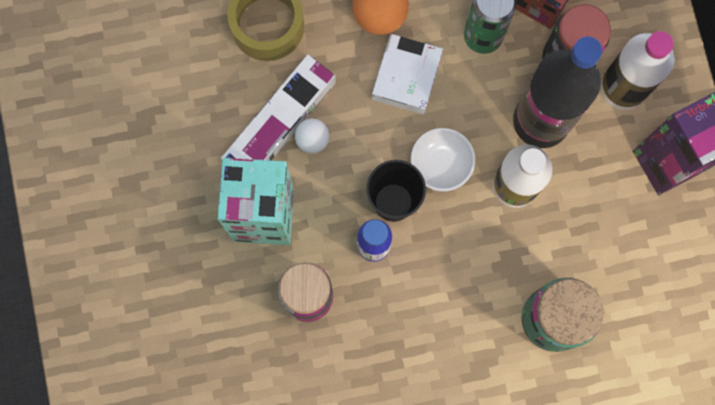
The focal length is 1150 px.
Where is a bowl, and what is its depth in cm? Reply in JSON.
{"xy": [443, 159], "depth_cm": 149.6}
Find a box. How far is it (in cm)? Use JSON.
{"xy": [406, 73], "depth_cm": 149.0}
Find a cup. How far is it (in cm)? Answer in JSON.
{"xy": [395, 190], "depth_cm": 148.9}
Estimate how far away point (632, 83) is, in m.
1.404
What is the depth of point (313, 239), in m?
1.481
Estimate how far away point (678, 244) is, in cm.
148.2
